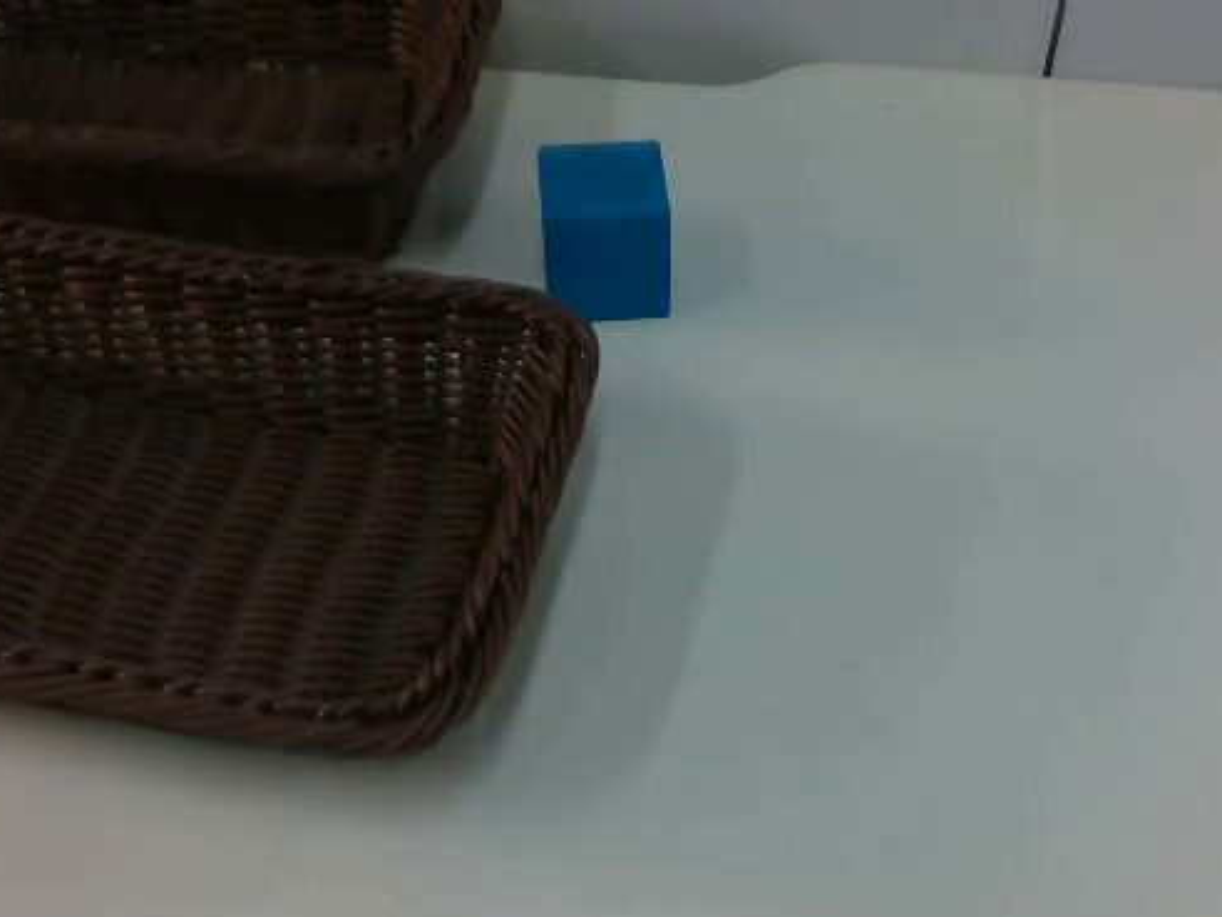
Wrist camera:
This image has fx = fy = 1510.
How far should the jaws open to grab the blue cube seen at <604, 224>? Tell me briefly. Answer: 49 mm, roughly.
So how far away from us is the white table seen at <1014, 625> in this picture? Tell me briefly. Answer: Roughly 502 mm from the viewpoint.
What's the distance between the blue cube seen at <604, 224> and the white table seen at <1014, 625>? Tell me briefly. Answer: Around 215 mm.
